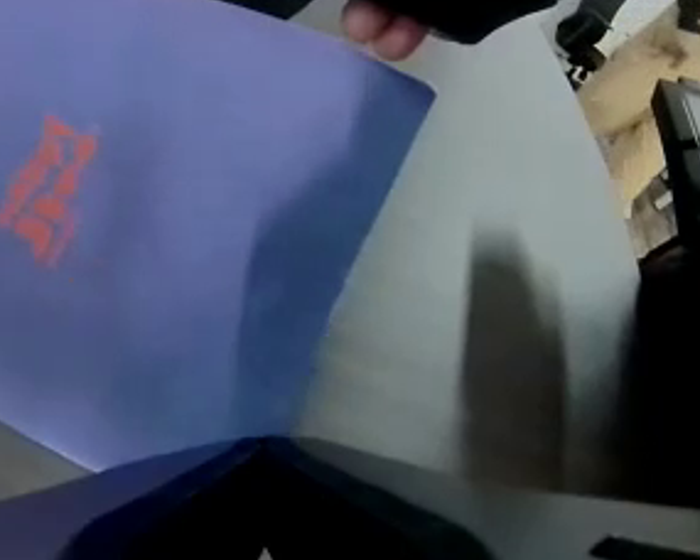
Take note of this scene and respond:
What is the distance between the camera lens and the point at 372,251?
16.5 centimetres

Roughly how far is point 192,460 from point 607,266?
297 millimetres

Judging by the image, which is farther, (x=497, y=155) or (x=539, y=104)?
(x=539, y=104)

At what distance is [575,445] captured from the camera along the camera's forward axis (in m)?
0.180

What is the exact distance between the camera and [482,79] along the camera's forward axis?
301 mm

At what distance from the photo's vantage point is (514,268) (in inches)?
8.11

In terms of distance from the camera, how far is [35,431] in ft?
0.267

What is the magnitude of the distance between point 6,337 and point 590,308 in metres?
0.304

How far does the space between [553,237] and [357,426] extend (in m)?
0.187

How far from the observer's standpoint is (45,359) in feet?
0.319

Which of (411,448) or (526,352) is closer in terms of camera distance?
(411,448)

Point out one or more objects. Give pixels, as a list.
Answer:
- notebook (99, 207)

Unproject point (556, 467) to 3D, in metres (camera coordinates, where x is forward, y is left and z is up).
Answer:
(0.169, -0.104, -0.091)

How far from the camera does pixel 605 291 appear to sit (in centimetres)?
24.7

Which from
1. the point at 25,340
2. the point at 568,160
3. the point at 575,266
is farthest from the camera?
the point at 568,160

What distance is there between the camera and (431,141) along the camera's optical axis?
0.221m

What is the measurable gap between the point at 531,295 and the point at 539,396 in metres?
0.054

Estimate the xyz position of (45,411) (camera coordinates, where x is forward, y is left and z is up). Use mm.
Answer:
(94, 98, -47)
